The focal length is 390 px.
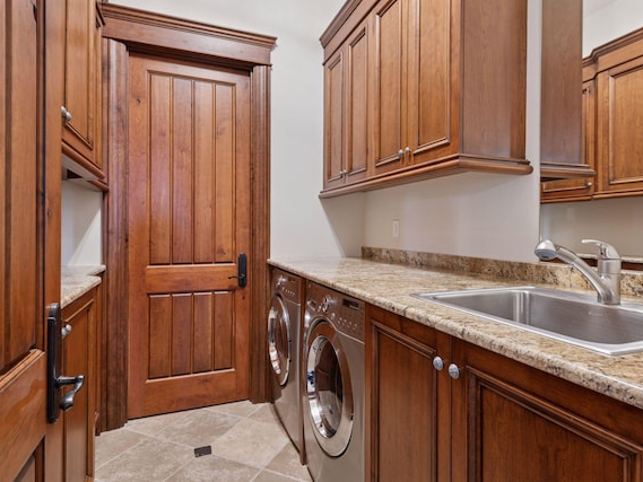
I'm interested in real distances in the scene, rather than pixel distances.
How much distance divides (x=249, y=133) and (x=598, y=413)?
245 cm

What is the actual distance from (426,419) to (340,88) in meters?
2.09

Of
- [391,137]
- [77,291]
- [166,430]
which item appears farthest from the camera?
[166,430]

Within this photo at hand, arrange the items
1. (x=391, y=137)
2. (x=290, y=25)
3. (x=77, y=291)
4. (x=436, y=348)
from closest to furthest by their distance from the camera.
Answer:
(x=436, y=348) → (x=77, y=291) → (x=391, y=137) → (x=290, y=25)

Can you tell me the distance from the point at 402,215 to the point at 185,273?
1443 millimetres

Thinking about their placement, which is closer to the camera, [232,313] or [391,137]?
[391,137]

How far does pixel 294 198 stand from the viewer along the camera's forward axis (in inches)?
107

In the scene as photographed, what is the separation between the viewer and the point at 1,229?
19.8 inches

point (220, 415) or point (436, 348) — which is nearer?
point (436, 348)

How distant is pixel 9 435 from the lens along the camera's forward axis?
508mm

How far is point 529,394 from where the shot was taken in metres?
0.70

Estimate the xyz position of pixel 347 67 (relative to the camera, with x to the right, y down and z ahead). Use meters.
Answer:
(0.16, -1.07, 2.38)

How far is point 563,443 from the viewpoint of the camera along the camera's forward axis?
0.64m

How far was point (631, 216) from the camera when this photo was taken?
4.19ft

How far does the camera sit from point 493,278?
1.67 meters

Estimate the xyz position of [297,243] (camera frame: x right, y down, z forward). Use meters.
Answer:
(-0.17, 0.02, 2.73)

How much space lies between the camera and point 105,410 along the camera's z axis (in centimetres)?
229

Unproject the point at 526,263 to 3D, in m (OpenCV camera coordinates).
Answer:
(0.84, 0.09, 1.57)

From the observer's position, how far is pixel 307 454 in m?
1.81

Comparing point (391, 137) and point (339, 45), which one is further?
point (339, 45)

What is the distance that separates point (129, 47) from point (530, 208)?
7.91ft

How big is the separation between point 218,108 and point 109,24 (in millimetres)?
744

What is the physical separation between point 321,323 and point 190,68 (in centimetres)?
192
